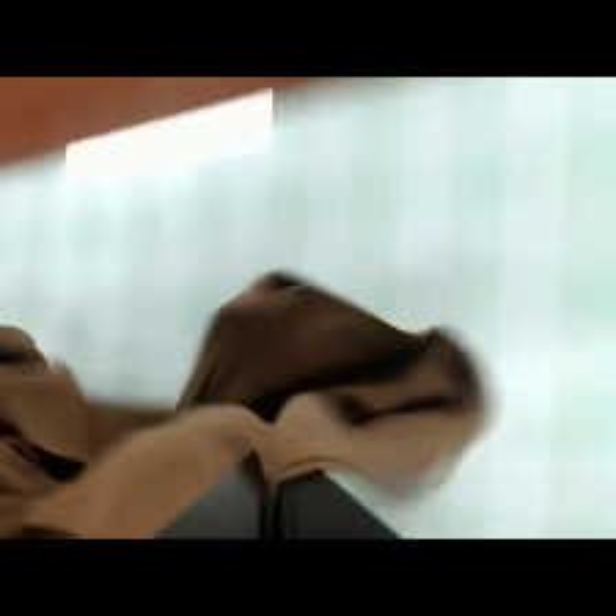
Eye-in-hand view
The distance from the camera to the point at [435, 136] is 20 in.
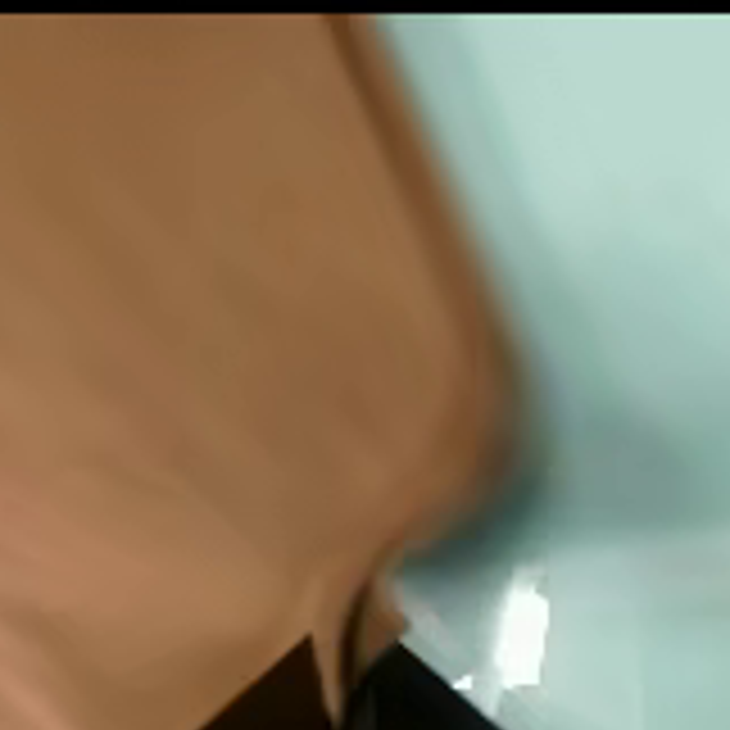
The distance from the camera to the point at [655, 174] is 5 in.
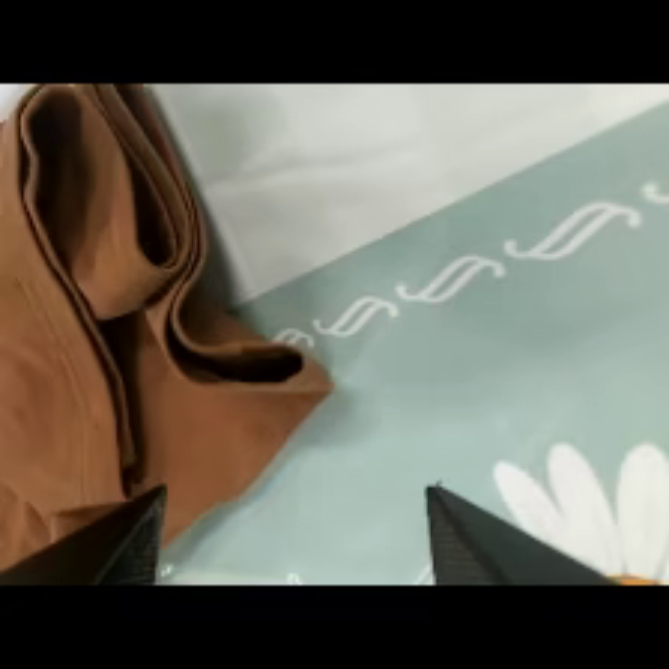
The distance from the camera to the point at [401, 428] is 9 in.
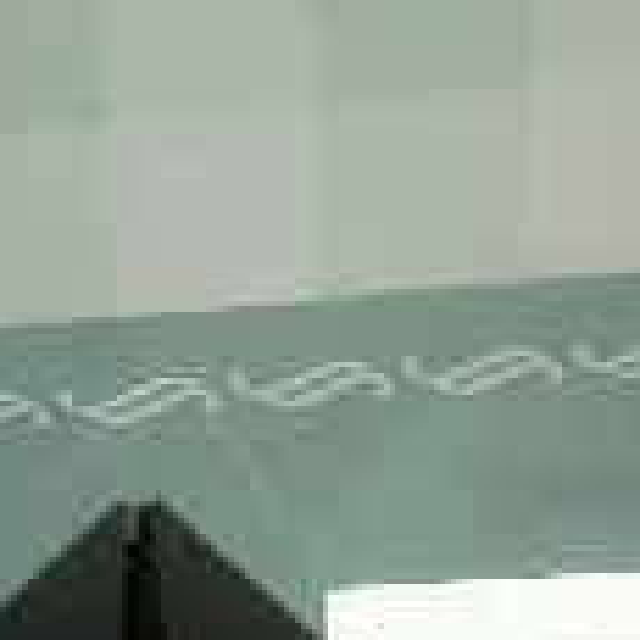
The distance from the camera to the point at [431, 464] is 12 in.
